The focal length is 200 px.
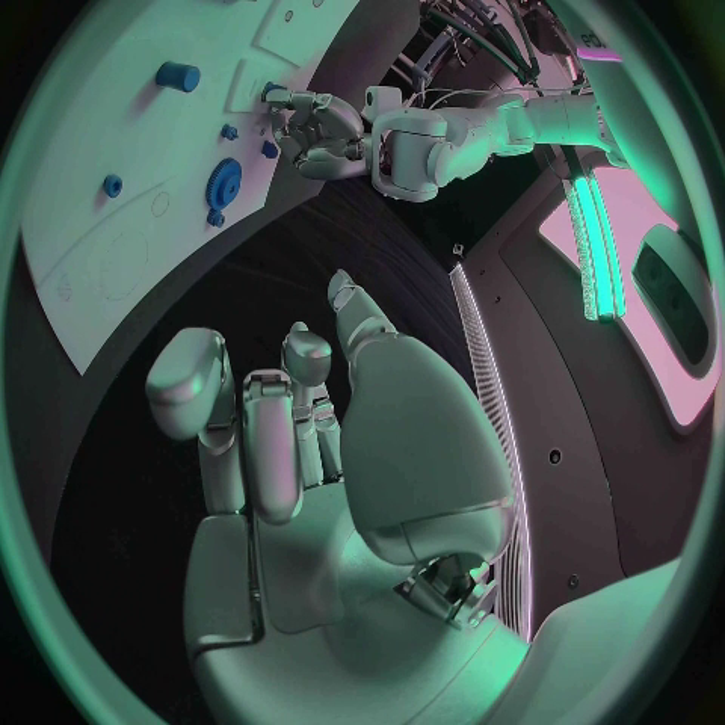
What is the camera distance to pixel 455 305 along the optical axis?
7.343 feet

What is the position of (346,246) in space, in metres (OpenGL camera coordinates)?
(-0.063, 0.590, -1.213)

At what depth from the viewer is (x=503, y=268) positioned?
182.0 centimetres

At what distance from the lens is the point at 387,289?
1357 millimetres

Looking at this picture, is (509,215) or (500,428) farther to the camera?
(509,215)

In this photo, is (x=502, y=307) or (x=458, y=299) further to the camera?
(x=458, y=299)

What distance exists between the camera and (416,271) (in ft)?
6.111

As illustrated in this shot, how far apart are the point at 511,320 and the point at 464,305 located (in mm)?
732

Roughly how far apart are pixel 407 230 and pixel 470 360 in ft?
4.779

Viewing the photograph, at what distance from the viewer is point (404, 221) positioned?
2.416 meters

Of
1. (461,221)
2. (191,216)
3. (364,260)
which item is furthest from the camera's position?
(461,221)

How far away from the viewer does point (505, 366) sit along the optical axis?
4.931 feet

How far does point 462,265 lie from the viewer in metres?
2.550

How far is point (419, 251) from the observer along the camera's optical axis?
2201 mm

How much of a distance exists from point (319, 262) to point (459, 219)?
7.647 feet

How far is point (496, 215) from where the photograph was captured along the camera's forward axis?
6.771ft

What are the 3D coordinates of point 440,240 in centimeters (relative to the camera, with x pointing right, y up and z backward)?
(116.3, 136.4, -251.0)

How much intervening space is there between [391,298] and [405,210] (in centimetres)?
163.3

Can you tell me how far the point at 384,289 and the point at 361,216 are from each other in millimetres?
684

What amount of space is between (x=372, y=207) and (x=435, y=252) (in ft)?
3.967

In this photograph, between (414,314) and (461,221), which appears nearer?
(414,314)

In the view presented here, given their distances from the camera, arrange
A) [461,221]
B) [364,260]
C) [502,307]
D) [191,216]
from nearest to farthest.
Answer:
1. [191,216]
2. [364,260]
3. [502,307]
4. [461,221]

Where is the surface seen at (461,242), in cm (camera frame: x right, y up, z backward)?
(147.1, 136.0, -245.7)
